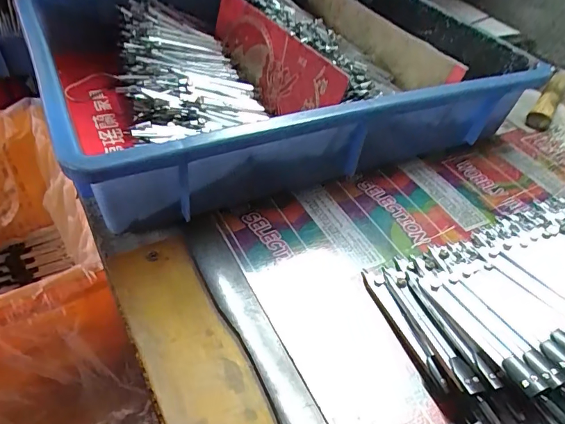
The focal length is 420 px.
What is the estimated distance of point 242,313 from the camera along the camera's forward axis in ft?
0.86

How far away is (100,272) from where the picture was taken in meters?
0.42

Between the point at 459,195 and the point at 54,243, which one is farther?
the point at 54,243

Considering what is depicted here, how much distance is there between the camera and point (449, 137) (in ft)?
1.39

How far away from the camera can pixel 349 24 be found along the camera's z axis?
476 mm

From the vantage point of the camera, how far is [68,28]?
0.39 m

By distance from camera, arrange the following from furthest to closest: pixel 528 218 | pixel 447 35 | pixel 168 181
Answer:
pixel 447 35
pixel 528 218
pixel 168 181

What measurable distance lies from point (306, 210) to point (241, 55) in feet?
0.65

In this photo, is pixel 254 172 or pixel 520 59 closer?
pixel 254 172

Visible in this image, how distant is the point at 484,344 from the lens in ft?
0.82

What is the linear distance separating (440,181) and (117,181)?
280mm

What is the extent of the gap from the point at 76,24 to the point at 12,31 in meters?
0.41

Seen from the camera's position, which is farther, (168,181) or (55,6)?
(55,6)

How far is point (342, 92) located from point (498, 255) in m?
0.17

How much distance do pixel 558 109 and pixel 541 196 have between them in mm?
173

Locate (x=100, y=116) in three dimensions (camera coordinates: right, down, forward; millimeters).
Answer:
(-175, -90, 406)

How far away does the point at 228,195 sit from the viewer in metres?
0.33

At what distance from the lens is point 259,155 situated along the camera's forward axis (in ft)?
0.99

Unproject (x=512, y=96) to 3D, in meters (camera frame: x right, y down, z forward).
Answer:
(0.211, -0.104, 0.402)

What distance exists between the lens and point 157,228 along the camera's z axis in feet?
1.04

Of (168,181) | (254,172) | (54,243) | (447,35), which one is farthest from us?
(54,243)

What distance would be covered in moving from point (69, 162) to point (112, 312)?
0.931ft

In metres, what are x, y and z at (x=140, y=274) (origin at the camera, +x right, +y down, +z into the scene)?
(-0.098, 0.043, 0.283)
